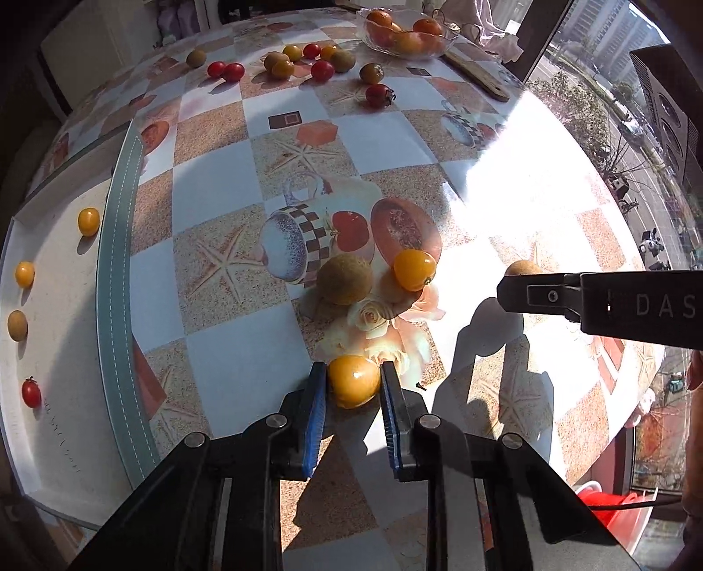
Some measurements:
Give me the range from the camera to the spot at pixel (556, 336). 5.8 inches
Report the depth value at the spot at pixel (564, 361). 5.6 inches
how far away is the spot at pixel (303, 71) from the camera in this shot 7.8 inches
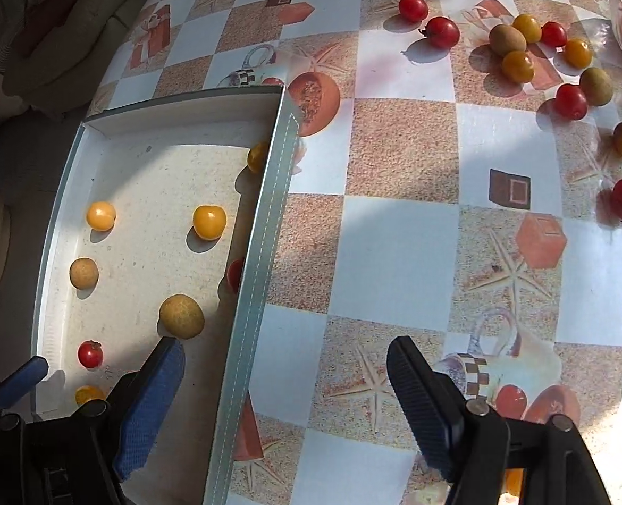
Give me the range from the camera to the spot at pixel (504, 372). 5.4 inches
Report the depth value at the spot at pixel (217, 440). 5.7 inches
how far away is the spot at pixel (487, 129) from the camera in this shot 6.3 inches
